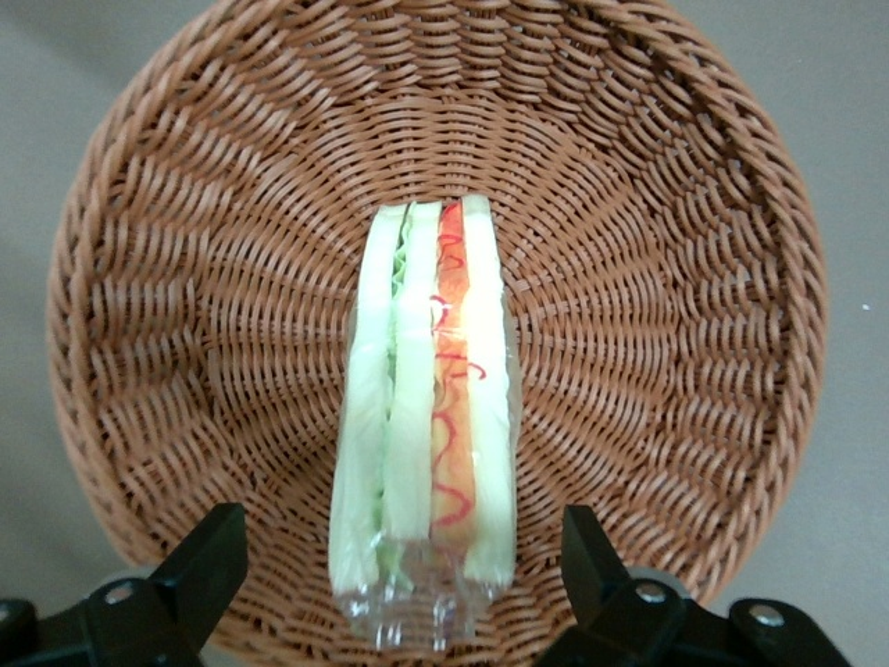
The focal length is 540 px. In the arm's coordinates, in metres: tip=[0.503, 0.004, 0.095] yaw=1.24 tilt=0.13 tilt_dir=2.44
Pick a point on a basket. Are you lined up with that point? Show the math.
Basket: at (643, 186)
Going straight down, the gripper lands at: (408, 513)
Gap right in the image ≈ 0.105 m
Gap up in the image ≈ 0.116 m
Image right, in the arm's axes = (cos(yaw), sin(yaw)) = (cos(1.24), sin(1.24)) = (0.325, 0.946)
Image up, in the arm's axes = (-sin(yaw), cos(yaw)) = (-0.946, 0.325)
Move = gap right × image right + gap up × image up = 0.105 × (0.325, 0.946) + 0.116 × (-0.946, 0.325) = (-0.076, 0.137) m
Goal = tip + move = (0.503, 0.004) + (-0.076, 0.137) = (0.427, 0.141) m
Distance to move = √((-0.076)² + 0.137²) = 0.157 m
Lined up (within 0.02 m)? 0.157 ≥ 0.02, so no
